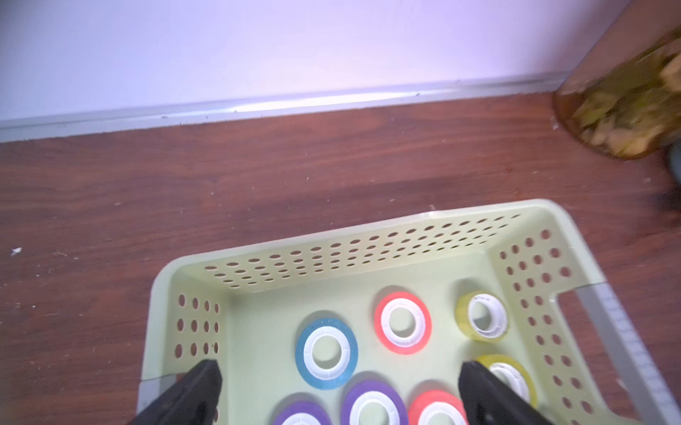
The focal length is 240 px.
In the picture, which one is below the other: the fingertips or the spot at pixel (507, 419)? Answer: The spot at pixel (507, 419) appears below the fingertips in the picture.
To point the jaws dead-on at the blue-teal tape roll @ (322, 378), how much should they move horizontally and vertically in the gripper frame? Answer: It's 15 mm left and 106 mm down in the gripper's frame.
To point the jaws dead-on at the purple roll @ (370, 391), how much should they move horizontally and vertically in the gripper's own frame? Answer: The in-plane displacement from the gripper axis to the purple roll @ (370, 391) amounts to 24 mm right and 114 mm down.
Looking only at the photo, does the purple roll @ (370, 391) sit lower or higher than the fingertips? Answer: In the photo, the purple roll @ (370, 391) appears lower than the fingertips.
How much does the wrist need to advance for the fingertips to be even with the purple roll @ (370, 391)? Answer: Around 56 mm forward.
